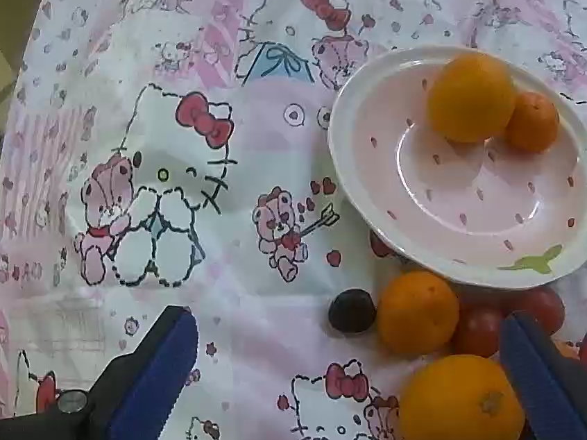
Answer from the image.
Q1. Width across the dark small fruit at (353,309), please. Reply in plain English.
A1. The real-world width of the dark small fruit at (353,309) is close to 24 millimetres.

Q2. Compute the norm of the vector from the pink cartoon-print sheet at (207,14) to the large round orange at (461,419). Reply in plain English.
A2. The pink cartoon-print sheet at (207,14) and the large round orange at (461,419) sit about 338 millimetres from each other.

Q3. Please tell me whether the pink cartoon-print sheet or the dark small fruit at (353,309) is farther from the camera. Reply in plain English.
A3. As for the pink cartoon-print sheet and the dark small fruit at (353,309), the farther away is the pink cartoon-print sheet.

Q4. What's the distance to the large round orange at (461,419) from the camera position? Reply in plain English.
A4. Relative to the camera, the large round orange at (461,419) sits at a depth of 164 millimetres.

